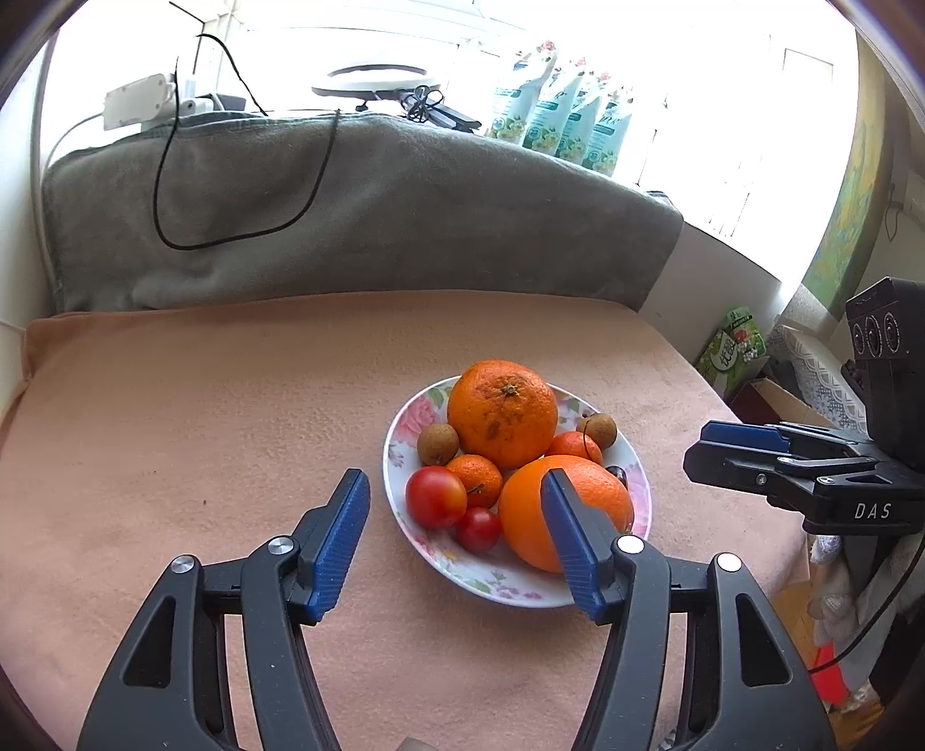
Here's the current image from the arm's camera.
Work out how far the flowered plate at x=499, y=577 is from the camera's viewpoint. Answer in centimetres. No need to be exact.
Approx. 16 cm.
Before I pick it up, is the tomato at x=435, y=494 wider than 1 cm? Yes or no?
Yes.
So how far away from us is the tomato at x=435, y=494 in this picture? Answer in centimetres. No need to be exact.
Approx. 17 cm.
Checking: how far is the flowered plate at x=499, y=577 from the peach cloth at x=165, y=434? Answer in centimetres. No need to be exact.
Approx. 25 cm.
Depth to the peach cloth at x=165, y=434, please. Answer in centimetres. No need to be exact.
Approx. 19 cm.
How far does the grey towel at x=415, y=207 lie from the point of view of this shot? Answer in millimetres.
Approx. 300 mm.
